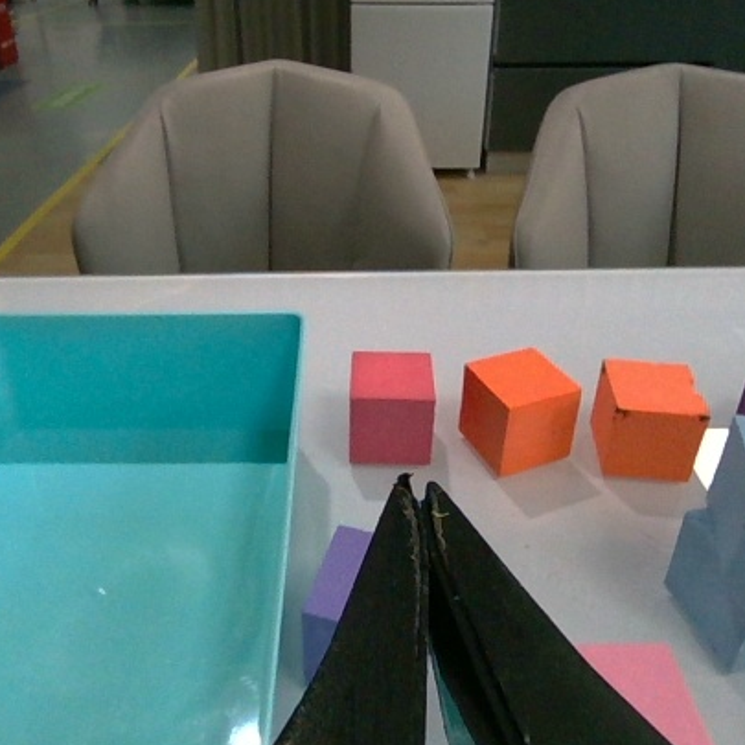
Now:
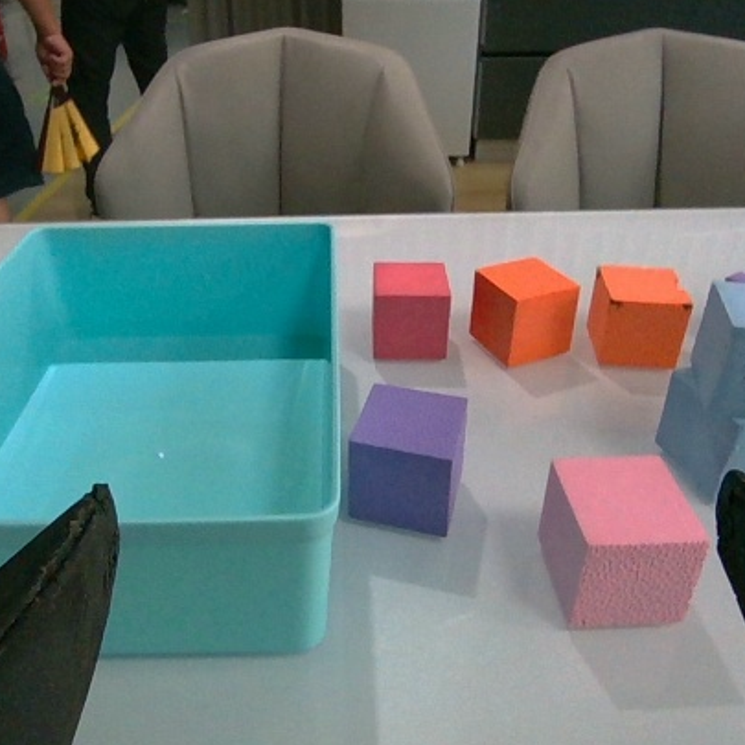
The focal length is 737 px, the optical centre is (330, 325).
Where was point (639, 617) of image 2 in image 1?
out of view
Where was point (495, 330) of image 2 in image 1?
[486, 433]
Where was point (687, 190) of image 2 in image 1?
[704, 238]
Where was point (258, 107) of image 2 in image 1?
[246, 146]
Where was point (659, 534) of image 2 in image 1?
out of view
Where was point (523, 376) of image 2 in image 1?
[516, 487]
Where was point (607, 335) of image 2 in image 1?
[612, 443]
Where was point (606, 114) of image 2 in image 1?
[618, 156]
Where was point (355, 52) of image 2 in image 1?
[351, 88]
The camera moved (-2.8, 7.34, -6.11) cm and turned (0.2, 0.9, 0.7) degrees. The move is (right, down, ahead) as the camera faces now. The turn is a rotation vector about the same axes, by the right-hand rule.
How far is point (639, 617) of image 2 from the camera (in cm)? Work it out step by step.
Same point in image 1: out of view, so can't triangulate
Depth by eye ≈ 36.6 cm
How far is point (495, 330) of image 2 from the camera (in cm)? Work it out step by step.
Same point in image 1: (486, 433)
Lens distortion: small
Corrected for the turn = (486, 433) rotated by (-0.2, -0.9, -0.7) degrees = (475, 433)
Disparity in y = 433 − 330 = 103 px
Pixels from centre = 433 − 325 = 108 px
Depth = (focal length × move down − pixels from centre × move ahead) / disparity = (737 × 7.34 − 108 × (-6.11)) / 103 = (5409.58 − (-659.88)) / 103 = 6069.46 / 103 = 58.9 cm
